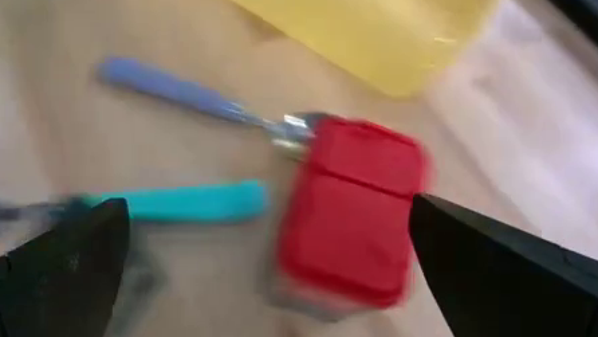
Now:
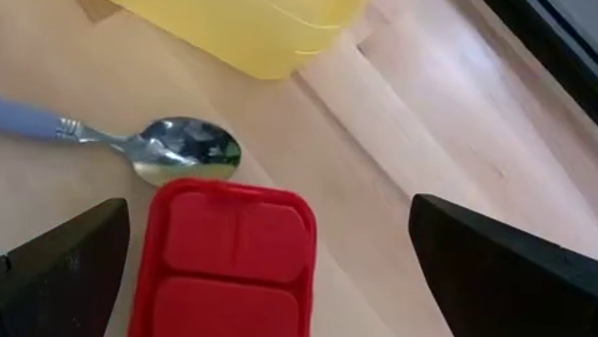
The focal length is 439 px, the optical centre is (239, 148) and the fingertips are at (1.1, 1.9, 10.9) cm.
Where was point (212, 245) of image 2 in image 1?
[355, 161]
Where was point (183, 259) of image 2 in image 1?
[334, 166]
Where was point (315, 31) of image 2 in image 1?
[435, 47]
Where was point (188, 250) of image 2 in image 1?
[338, 161]
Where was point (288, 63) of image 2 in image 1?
[414, 81]
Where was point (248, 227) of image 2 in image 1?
[380, 155]
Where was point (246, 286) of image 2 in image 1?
[378, 190]
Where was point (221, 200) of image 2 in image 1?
[363, 135]
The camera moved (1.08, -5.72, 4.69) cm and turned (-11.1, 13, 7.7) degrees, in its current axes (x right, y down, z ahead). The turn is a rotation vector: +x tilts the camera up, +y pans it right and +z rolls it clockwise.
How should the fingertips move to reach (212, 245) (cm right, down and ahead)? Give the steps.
In image 1: (355, 161)
Lens distortion: small
Without the rotation = (355, 161) rotated by (11.1, -13, -7.7) degrees = (249, 67)
Shift in y = 67 - 245 = -178 px
Pixels from centre = 67 - 148 = -81 px
Depth = (focal length * move down - pixels from centre * move ahead) / shift = (439 * (-5.72) - (-81) * 4.69) / (-178) = (-2511.08 - (-379.89)) / (-178) = -2131.19 / (-178) = 12.0 cm
Right of the camera = (x - centre x) * depth / focal length = (212 - 239) * 12.0 / 439 = -0.7 cm
Down from the camera = (y - centre y) * depth / focal length = (245 - 148) * 12.0 / 439 = 2.7 cm
Offset = (right, down, depth) - fingertips = (-0.7, 2.7, 12.0) - (1.1, 1.9, 10.9) = (-1.8, 0.8, 1.1) cm
Would the fingertips close on that exact spot? maybe
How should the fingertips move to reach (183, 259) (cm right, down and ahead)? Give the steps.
In image 1: (334, 166)
Lens distortion: small
Without the rotation = (334, 166) rotated by (11.1, -13, -7.7) degrees = (229, 75)
Shift in y = 75 - 259 = -184 px
Pixels from centre = 75 - 148 = -73 px
Depth = (focal length * move down - pixels from centre * move ahead) / shift = (439 * (-5.72) - (-73) * 4.69) / (-184) = (-2511.08 - (-342.37)) / (-184) = -2168.71 / (-184) = 11.8 cm
Right of the camera = (x - centre x) * depth / focal length = (183 - 239) * 11.8 / 439 = -1.5 cm
Down from the camera = (y - centre y) * depth / focal length = (259 - 148) * 11.8 / 439 = 3.0 cm
Offset = (right, down, depth) - fingertips = (-1.5, 3.0, 11.8) - (1.1, 1.9, 10.9) = (-2.6, 1.1, 0.9) cm
Would the fingertips close on that exact spot? maybe
